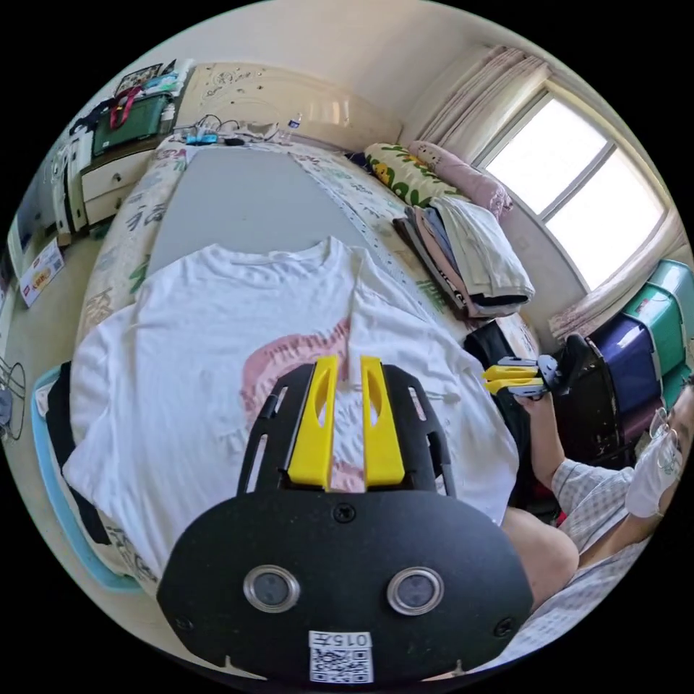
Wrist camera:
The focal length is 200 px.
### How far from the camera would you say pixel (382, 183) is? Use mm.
around 1037 millimeters

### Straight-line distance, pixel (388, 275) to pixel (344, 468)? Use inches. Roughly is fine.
around 14 inches

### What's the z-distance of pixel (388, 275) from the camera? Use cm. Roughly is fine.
around 39 centimeters

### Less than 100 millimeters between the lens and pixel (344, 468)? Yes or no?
no

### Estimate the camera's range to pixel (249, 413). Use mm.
around 176 millimeters

